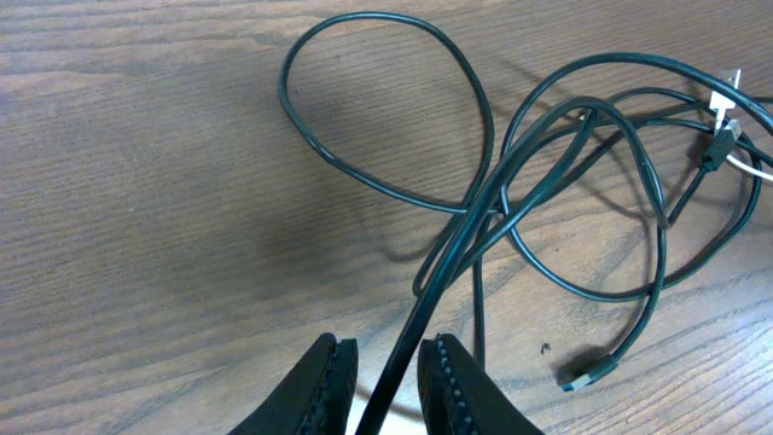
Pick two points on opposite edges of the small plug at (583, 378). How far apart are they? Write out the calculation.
True span ≈ 3.5 cm
Edges: (566, 390), (614, 358)
Span in pixels = √((614 − 566)² + (390 − 358)²) = 58 px
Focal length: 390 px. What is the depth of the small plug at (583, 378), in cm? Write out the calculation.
Depth = focal length × true span ÷ span in pixels = 390 × 3.5 ÷ 58 = 23.5 cm
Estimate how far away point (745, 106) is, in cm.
28.3
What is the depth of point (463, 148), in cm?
25.5
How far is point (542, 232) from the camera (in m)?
0.247
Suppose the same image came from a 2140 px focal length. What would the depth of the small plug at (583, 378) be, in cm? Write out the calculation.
Depth = focal length × true span ÷ span in pixels = 2140 × 3.5 ÷ 58 = 129.1 cm
